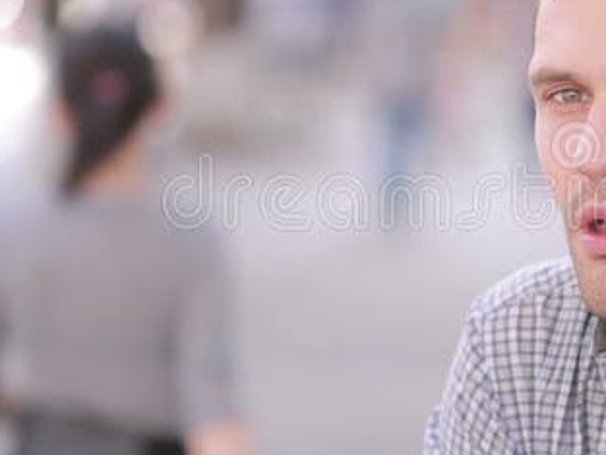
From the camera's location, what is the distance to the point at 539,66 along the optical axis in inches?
100

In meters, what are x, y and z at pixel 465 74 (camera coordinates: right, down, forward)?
(1.72, -1.62, 26.04)

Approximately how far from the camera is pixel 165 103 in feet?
16.8

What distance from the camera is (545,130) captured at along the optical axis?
258 centimetres

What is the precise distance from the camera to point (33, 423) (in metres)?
4.94

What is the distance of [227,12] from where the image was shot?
25.6 meters

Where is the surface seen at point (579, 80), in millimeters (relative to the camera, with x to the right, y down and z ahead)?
(286, -152, 2529)

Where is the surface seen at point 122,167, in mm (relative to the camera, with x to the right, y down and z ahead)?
(-367, -123, 5054)

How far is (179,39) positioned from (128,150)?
3413cm

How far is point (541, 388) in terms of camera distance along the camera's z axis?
2.67 meters

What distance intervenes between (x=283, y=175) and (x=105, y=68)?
17295mm

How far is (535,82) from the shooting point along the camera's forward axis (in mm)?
2556

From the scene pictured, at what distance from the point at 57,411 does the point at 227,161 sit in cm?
1914

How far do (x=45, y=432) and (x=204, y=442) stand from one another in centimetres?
31

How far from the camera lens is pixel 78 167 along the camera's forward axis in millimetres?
5052

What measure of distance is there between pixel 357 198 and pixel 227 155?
4793mm

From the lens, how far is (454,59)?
23.1m
